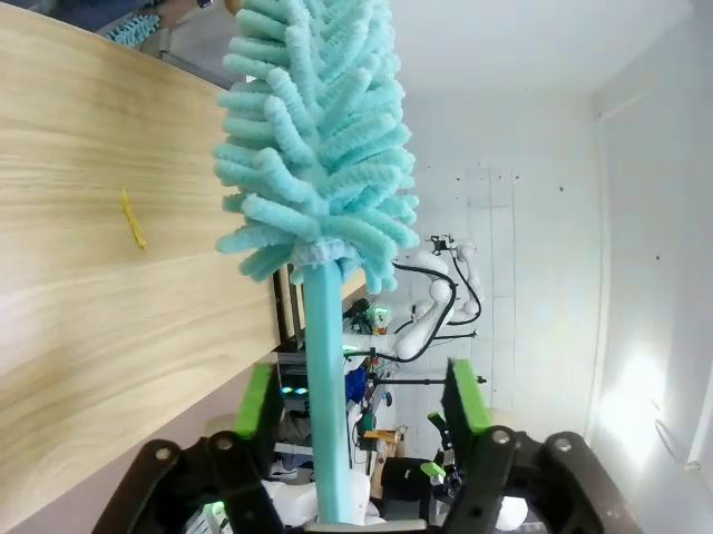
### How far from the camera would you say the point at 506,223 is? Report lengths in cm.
307.6 centimetres

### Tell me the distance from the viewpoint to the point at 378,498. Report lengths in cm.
227.5 centimetres

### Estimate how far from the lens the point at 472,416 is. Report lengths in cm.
11.1 centimetres

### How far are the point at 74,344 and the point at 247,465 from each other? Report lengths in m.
0.099 metres

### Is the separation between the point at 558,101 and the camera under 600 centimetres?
yep

